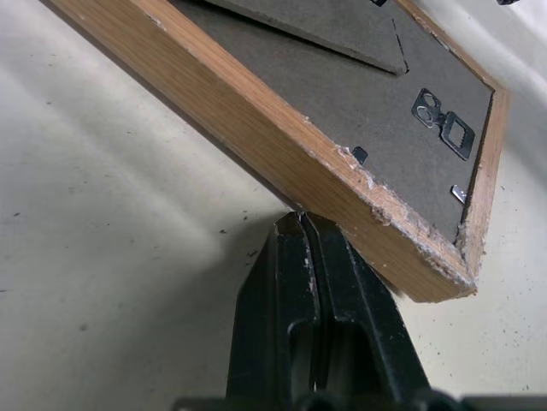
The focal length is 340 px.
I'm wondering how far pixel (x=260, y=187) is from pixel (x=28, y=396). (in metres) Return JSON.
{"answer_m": 0.076}
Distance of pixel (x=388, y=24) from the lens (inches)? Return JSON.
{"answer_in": 6.4}
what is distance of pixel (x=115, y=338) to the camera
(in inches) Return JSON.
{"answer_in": 3.1}
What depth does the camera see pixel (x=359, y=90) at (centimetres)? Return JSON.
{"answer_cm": 12.3}
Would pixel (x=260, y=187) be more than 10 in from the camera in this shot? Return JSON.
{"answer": false}
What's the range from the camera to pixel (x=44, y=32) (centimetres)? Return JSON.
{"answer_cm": 9.9}
